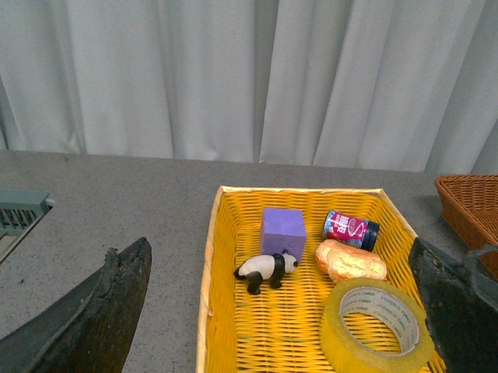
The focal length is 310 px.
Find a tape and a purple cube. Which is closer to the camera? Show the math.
Tape: pixel (370, 297), depth ~ 37.4 cm
Purple cube: pixel (282, 233), depth ~ 42.2 cm
Compare the depths: 37.4 < 42.2
Closer to the camera: tape
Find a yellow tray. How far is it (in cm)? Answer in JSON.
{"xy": [265, 332], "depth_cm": 36.9}
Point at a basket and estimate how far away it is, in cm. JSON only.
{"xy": [469, 196], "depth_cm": 59.3}
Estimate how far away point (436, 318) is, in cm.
8.7
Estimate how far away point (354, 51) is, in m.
0.57
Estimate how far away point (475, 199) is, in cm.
59.5
